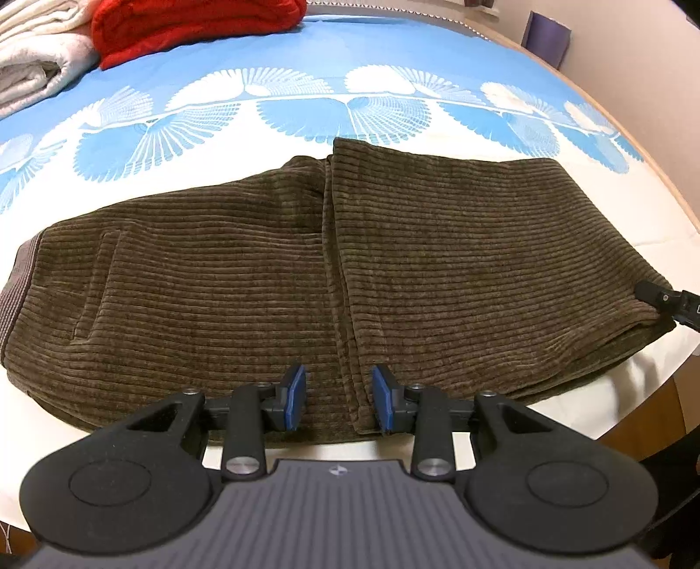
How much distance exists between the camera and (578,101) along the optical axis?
66.1cm

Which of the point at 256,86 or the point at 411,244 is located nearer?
the point at 411,244

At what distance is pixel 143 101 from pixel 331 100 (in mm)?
337

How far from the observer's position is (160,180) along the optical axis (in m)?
0.32

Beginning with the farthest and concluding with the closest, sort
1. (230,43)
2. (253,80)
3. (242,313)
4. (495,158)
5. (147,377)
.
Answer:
(230,43), (253,80), (495,158), (242,313), (147,377)

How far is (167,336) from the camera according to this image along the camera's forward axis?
20.4 cm

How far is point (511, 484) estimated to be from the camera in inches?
1.95

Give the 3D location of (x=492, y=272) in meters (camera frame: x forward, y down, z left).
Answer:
(0.263, -0.017, -0.133)

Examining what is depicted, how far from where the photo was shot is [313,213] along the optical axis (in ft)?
0.92

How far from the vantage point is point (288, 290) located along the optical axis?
0.802 ft

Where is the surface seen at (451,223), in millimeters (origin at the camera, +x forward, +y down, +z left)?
(281, -62, -100)

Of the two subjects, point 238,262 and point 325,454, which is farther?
point 238,262

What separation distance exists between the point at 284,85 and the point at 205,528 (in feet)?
1.90

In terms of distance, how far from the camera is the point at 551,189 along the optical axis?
1.029ft

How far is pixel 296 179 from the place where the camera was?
28.2 centimetres

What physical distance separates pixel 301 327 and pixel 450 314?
0.370 ft

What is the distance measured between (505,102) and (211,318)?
2.272ft

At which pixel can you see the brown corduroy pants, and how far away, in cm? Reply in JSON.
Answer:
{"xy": [306, 271], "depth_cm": 25.6}
